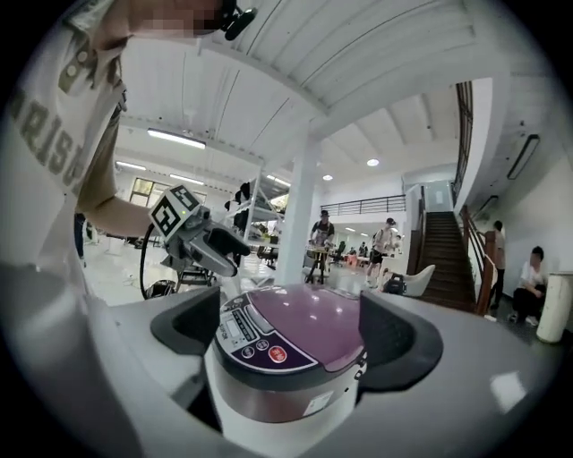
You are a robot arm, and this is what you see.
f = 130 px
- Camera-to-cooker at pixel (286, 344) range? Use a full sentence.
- Looking through the camera, the cooker at pixel (286, 344) is about 14 cm away.
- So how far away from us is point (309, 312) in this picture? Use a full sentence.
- From where the picture was taken, point (309, 312) is about 21 cm away.
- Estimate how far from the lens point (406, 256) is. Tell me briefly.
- Point (406, 256) is at a depth of 193 cm.
